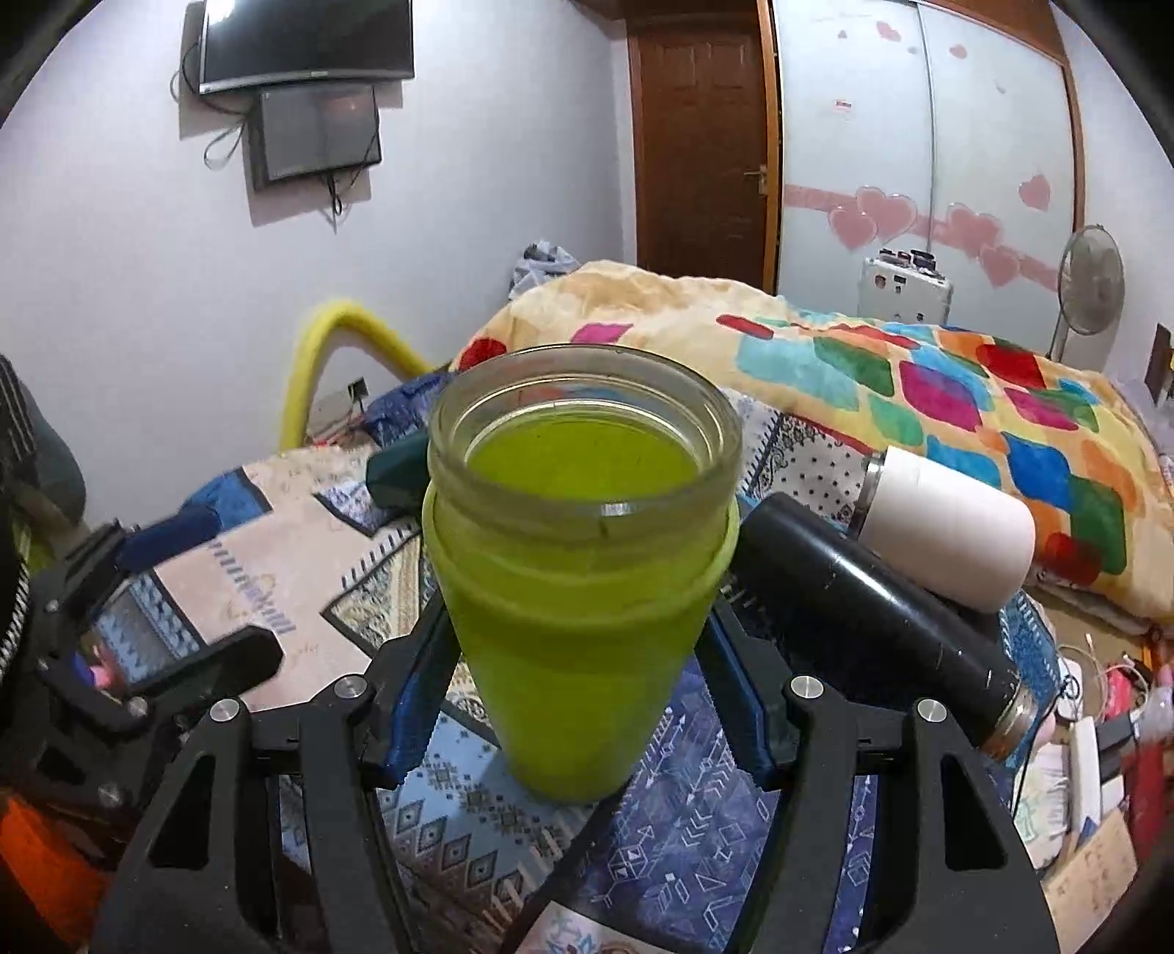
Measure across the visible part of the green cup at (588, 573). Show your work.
True size: about 5.2 cm
Edges: (432, 568), (722, 579)
Size in the image = sqrt((722 - 432)^2 + (579 - 568)^2) = 290 px
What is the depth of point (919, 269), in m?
1.174
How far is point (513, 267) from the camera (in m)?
1.786
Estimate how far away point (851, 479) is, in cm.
46.5
